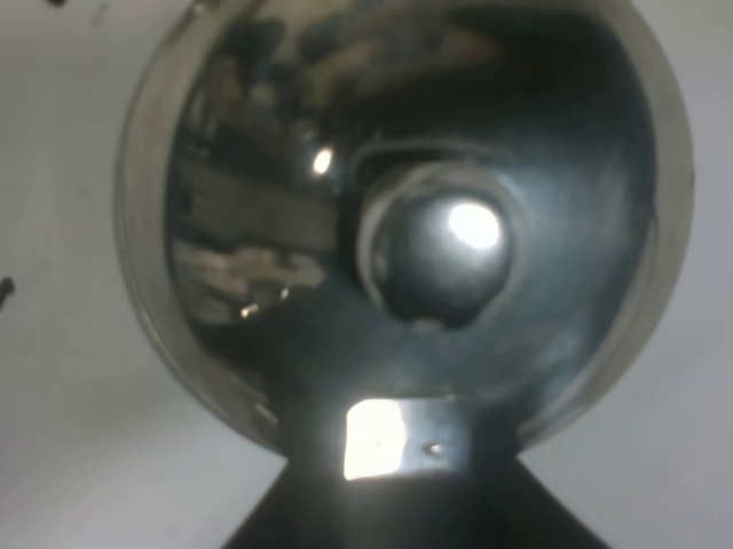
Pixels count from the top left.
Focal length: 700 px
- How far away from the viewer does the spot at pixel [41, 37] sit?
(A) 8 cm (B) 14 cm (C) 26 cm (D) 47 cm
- (B) 14 cm
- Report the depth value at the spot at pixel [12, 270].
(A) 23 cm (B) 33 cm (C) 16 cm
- (C) 16 cm
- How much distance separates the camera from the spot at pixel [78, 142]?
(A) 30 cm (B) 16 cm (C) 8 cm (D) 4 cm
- (B) 16 cm
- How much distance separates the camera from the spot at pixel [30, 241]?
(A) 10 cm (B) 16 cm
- (B) 16 cm
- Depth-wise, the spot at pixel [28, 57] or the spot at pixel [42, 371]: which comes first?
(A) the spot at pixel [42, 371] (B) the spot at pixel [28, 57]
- (B) the spot at pixel [28, 57]
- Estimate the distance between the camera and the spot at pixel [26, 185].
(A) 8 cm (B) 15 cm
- (B) 15 cm
